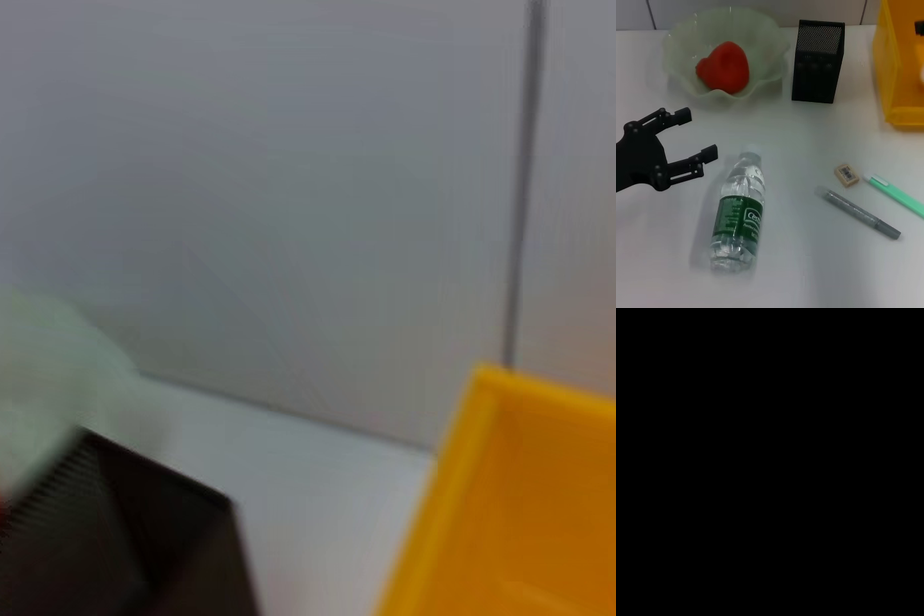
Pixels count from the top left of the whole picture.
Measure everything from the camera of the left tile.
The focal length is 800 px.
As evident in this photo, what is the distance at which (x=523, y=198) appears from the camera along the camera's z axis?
304mm

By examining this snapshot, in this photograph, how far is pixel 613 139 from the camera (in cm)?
27.5

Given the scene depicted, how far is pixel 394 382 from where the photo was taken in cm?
40.2

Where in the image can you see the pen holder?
(114, 546)

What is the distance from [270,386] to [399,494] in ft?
0.30

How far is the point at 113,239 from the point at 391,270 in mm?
150

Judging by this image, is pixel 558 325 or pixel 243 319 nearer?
pixel 558 325

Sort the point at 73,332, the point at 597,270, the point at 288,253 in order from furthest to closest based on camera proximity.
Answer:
the point at 73,332, the point at 288,253, the point at 597,270

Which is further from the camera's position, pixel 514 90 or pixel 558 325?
pixel 558 325

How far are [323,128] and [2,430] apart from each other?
259 millimetres

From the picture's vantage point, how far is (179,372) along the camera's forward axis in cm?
46.7

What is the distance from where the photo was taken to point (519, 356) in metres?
0.36

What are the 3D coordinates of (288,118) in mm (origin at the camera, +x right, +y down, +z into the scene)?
(-8, -77, 326)

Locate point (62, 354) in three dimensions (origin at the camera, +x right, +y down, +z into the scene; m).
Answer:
(-0.136, 0.026, 0.459)

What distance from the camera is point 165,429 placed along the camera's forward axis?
46.0 centimetres

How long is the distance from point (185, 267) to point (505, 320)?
0.532 ft

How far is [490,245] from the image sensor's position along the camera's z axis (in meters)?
0.32

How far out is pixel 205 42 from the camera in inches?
12.59
